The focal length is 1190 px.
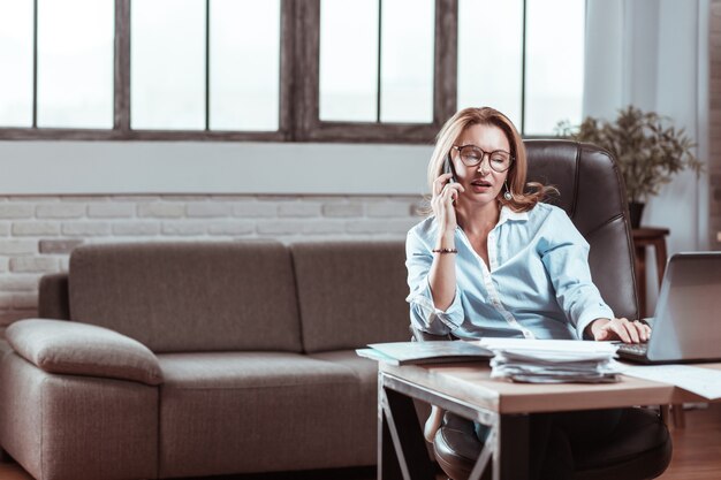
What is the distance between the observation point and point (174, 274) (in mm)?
4332

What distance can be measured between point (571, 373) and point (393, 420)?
1.62 feet

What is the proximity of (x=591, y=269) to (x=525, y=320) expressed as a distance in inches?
13.6

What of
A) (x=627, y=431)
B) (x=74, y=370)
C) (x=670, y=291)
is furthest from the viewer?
(x=74, y=370)

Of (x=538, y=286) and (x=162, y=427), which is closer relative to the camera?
(x=538, y=286)

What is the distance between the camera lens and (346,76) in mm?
5035

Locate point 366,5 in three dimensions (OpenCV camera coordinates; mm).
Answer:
(27, -991, 5039)

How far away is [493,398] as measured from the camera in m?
1.81

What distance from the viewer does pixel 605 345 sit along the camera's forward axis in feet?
6.37

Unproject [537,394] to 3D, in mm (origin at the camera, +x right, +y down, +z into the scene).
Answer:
(266, 233, 1800)

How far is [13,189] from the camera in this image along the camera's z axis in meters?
4.52

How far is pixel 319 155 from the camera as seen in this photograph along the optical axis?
487cm

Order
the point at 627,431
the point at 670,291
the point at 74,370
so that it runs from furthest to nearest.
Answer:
1. the point at 74,370
2. the point at 627,431
3. the point at 670,291

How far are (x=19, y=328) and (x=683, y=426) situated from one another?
104 inches

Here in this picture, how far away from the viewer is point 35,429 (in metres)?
3.64

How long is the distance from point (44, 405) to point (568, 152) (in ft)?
5.70

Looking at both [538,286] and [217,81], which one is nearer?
[538,286]

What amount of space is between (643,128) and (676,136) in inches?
6.7

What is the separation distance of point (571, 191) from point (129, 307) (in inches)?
74.5

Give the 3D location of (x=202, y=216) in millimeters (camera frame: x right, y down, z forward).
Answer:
(-632, -92, 4766)

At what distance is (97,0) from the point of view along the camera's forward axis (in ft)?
15.5

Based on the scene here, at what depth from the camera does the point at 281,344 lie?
14.4 ft

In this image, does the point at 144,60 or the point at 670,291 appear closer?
the point at 670,291
